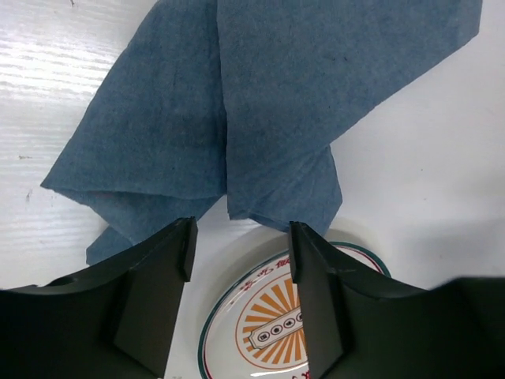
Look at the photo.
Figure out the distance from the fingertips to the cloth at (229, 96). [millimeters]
approx 72 mm
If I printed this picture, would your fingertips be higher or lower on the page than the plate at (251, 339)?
higher
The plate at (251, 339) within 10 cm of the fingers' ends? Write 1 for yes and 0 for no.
0
